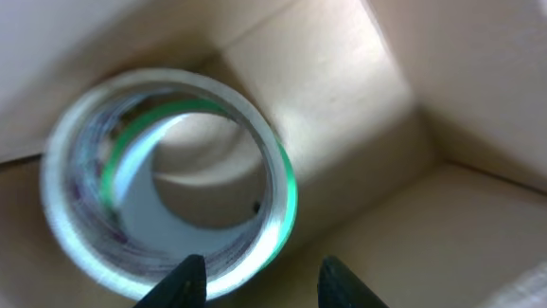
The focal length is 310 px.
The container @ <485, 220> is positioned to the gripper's right.
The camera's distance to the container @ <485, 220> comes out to 5 inches.
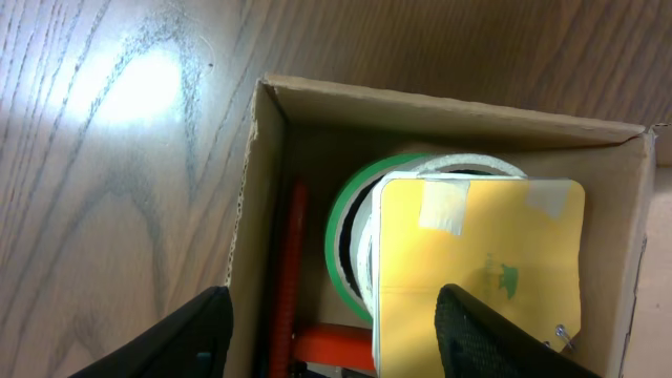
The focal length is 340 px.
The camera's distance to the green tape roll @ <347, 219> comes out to 6 inches.
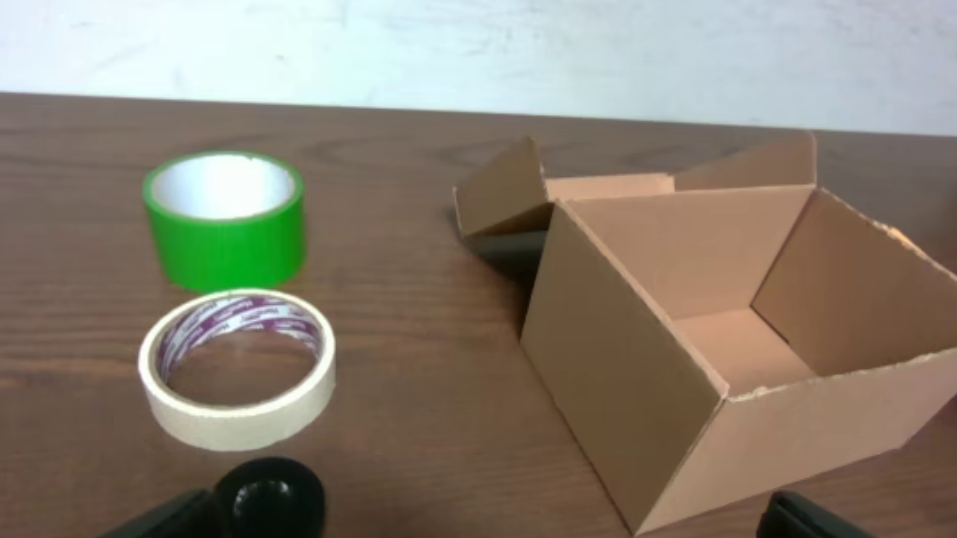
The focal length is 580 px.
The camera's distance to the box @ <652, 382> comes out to 9 inches.
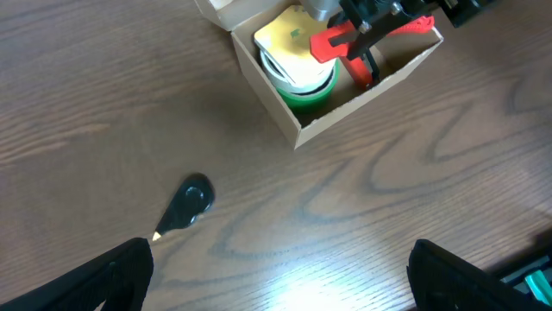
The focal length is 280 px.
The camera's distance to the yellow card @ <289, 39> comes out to 12 inches.
